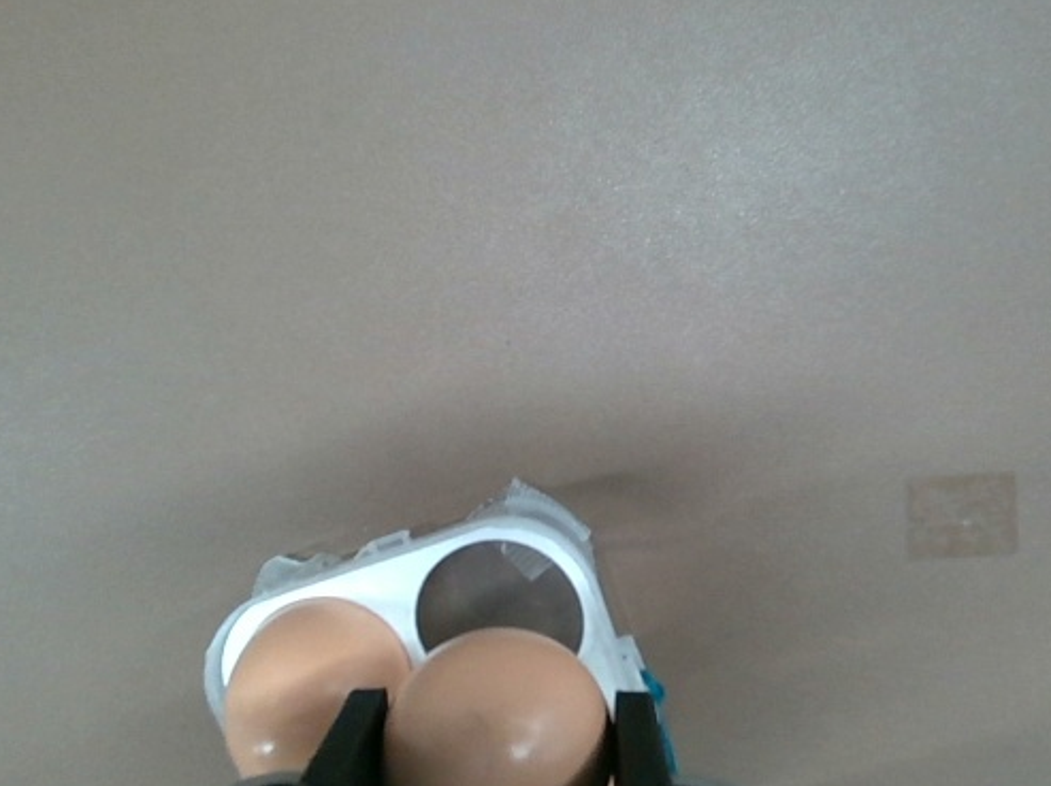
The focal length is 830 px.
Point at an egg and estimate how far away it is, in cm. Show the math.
Position in the image: (325, 648)
Edge pixels: (226, 742), (380, 617)
Apparent size = √((380 - 226)² + (742 - 617)²) = 198 px
Actual size ≈ 4.3 cm
Depth = focal length × actual size / apparent size = 830 × 4.3 / 198 = 18.0 cm
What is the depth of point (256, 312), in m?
0.228
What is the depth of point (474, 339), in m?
0.226
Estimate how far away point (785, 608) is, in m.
0.231
